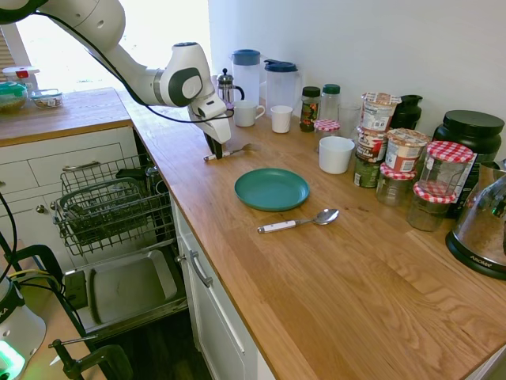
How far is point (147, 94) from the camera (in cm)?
74.8
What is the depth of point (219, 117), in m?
0.82
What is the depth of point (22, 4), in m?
0.39
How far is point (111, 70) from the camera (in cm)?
69.8
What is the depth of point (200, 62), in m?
0.77
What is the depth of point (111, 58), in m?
0.67
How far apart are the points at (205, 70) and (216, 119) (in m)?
0.12
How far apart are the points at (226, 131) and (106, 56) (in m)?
0.33
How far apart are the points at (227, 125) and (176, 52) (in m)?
0.21
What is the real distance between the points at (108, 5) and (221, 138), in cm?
39.3
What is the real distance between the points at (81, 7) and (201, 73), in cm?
32.0
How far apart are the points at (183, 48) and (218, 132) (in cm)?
21.7
